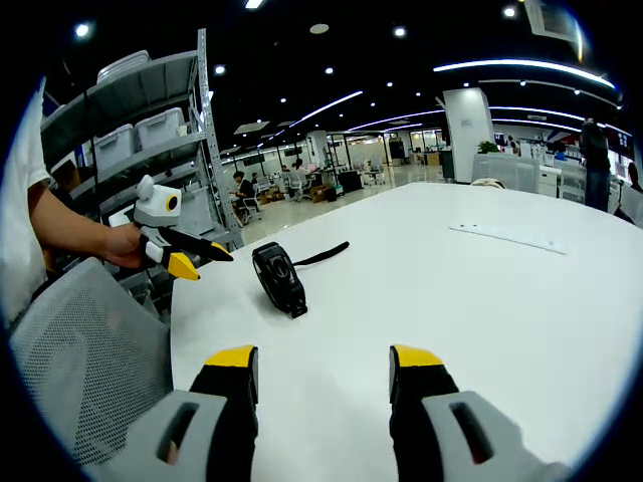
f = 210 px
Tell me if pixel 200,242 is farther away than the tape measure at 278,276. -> yes
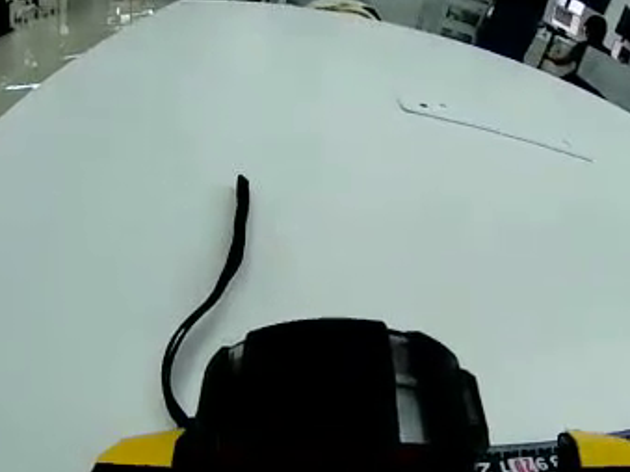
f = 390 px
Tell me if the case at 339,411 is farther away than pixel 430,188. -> no
